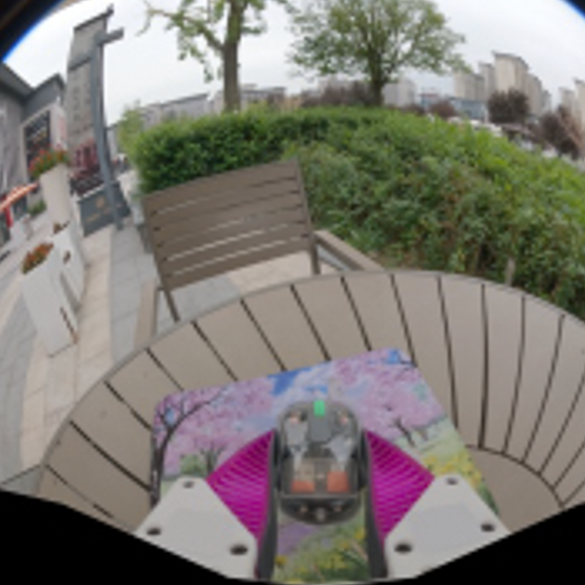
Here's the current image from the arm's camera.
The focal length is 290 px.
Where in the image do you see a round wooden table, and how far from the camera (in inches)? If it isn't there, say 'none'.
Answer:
column 516, row 369, 9.8 in
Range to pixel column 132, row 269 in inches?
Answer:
96.7 in.
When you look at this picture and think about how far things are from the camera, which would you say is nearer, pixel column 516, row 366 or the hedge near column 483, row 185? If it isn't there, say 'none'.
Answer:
Pixel column 516, row 366.
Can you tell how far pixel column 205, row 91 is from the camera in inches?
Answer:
152.3 in.
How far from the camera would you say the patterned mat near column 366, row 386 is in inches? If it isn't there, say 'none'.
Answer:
10.5 in.
